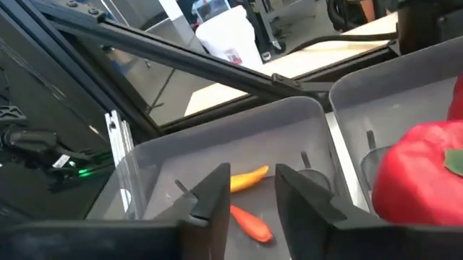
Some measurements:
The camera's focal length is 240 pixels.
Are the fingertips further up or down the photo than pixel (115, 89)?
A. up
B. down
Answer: B
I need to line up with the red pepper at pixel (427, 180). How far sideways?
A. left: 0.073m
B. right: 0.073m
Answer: B
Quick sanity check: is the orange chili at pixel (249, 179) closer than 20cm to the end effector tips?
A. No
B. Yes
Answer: B
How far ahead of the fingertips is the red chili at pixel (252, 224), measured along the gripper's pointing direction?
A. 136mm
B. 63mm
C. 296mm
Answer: B
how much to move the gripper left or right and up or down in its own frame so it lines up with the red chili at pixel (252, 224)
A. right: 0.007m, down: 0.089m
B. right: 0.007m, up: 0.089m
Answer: A
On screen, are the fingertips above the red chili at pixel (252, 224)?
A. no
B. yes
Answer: B
